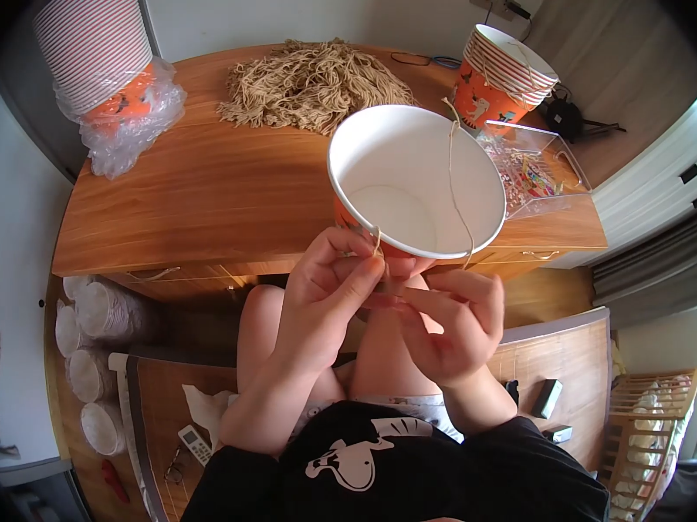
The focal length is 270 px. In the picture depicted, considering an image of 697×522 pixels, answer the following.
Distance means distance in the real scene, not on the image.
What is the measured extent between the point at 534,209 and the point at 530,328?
0.532 meters

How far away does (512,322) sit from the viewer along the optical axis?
128.0 centimetres

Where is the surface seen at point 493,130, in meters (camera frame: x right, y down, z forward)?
(0.263, -0.241, 0.394)

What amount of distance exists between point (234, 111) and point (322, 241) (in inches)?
13.32

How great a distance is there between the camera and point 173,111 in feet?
1.125

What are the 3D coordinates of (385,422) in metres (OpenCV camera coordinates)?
(0.061, 0.266, 0.379)

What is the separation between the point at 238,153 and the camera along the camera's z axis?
1.140 ft

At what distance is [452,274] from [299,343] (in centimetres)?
12.0

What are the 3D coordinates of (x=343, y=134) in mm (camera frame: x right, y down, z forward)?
(-4, -108, 210)

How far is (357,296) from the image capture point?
0.612 ft

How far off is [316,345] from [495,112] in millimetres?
453

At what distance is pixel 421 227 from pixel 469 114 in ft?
0.840

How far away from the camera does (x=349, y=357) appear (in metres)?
0.566

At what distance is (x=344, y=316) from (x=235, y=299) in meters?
0.468

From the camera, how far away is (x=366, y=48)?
1.562 feet

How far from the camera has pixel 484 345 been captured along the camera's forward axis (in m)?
0.166

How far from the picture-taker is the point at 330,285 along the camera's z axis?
0.670 feet

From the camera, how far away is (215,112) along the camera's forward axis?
37.4cm
